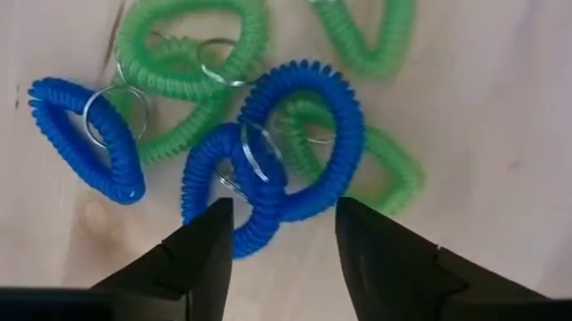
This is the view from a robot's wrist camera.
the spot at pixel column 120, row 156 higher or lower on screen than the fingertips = higher
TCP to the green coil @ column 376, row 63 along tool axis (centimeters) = 3
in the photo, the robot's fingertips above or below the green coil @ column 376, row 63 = below
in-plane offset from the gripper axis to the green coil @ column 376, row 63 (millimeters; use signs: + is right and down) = 36, -40
